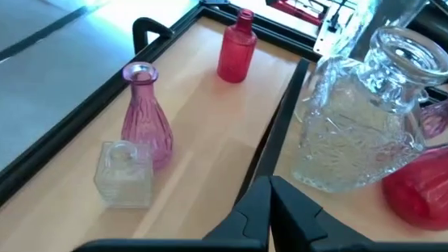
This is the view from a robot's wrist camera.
Q: in the image, relative to the pink bottle vase located at (x=146, y=128), is the red vase located at (x=435, y=190) left or right? Format: JSON
A: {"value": "right"}
Q: As the frame is displayed, does the pink bottle vase located at (x=146, y=128) sit down or up from the red vase located at (x=435, y=190)? Format: JSON
A: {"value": "up"}
Q: If the gripper moves 0.4 meters forward, will its fingertips undershoot the pink bottle vase located at (x=146, y=128)? Format: JSON
A: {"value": false}
Q: Is the pink bottle vase located at (x=146, y=128) a place that the red vase located at (x=435, y=190) reaches by moving closer to the camera or farther from the camera? Format: JSON
A: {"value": "farther"}
